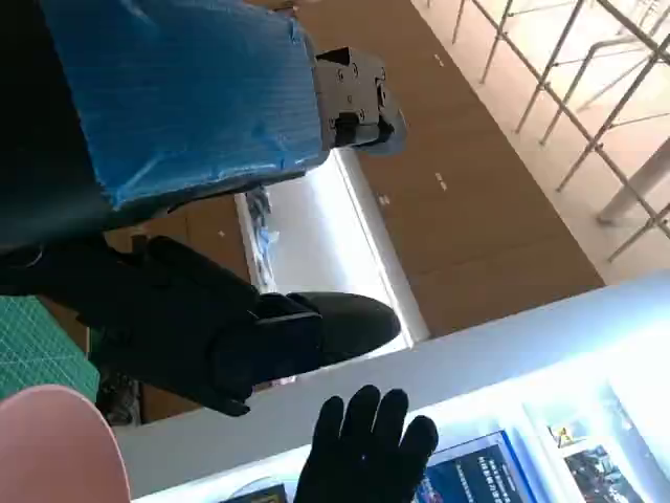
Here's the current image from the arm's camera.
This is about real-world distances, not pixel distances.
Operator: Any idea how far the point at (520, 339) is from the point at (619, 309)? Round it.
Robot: Roughly 0.3 meters.
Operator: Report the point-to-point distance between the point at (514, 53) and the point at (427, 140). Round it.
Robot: ~1.3 meters
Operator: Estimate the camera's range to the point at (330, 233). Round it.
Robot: I'd estimate 2.2 meters.
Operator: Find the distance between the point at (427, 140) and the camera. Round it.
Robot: About 2.2 meters from the camera.
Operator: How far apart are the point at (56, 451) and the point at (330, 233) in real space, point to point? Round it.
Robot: approx 1.9 meters
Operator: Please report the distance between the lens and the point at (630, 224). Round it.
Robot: Roughly 2.2 meters.
